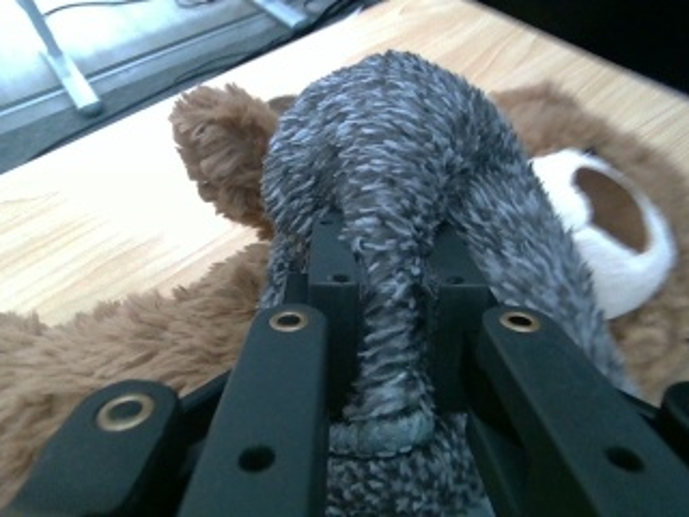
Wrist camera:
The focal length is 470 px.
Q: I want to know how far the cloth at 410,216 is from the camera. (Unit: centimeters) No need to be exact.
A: Roughly 10 cm from the viewpoint.
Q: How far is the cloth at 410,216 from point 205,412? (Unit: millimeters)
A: Best guess: 53 mm.
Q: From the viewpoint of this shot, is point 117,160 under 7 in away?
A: No
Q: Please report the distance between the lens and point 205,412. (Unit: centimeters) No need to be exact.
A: About 7 cm.
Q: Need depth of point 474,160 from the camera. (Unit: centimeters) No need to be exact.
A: About 11 cm.
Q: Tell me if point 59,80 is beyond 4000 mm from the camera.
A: No
